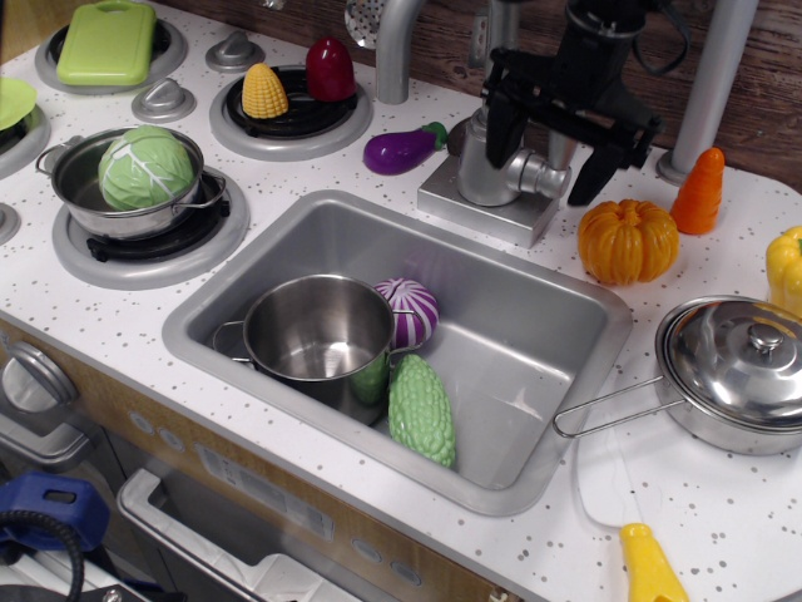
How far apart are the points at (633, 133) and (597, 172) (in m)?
0.028
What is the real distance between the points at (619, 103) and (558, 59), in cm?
4.3
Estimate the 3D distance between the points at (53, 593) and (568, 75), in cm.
33.6
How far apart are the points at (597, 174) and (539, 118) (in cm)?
4.6
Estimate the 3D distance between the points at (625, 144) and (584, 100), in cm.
3.4
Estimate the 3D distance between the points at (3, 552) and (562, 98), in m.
0.336
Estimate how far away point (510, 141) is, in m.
0.465
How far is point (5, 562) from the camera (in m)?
0.283
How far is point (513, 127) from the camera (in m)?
0.452
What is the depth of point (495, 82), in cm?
44.0
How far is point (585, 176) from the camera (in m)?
0.434
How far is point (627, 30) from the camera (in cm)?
37.5
